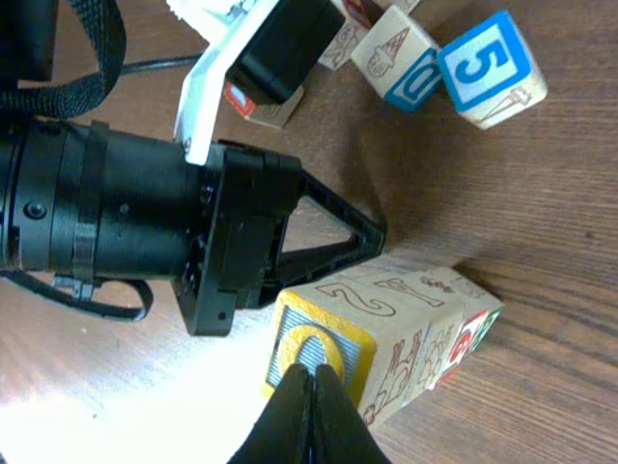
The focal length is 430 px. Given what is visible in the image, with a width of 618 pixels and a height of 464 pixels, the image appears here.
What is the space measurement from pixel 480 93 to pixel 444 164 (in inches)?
1.78

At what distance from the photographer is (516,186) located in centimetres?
18.5

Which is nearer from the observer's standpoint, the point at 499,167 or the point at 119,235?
the point at 119,235

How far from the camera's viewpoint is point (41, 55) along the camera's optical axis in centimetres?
13.0

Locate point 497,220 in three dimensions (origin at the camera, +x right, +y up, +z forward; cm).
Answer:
(8.5, 0.5, 19.1)

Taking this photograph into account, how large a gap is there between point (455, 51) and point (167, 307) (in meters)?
0.285

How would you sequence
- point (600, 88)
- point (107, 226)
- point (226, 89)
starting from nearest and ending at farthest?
point (107, 226), point (600, 88), point (226, 89)

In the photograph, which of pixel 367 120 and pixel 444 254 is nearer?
pixel 444 254

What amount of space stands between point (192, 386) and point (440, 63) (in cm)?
28.3

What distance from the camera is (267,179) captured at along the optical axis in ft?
0.463

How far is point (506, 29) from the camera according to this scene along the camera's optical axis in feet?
0.526

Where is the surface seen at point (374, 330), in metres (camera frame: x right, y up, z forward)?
(0.016, -0.024, 0.104)

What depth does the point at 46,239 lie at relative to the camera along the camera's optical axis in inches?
5.30

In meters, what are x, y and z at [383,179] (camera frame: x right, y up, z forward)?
(0.040, 0.028, 0.227)

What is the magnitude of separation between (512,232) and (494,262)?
16mm

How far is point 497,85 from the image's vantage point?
16.2cm

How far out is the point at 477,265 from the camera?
196 millimetres

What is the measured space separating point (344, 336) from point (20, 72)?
12.1 cm

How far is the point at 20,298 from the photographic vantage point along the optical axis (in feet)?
1.853

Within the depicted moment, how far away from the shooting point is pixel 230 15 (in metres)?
0.159

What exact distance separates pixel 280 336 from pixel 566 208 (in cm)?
13.4

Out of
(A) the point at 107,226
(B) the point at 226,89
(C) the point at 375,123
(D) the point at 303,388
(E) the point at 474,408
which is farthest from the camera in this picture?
(B) the point at 226,89

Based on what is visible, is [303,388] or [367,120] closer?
[303,388]
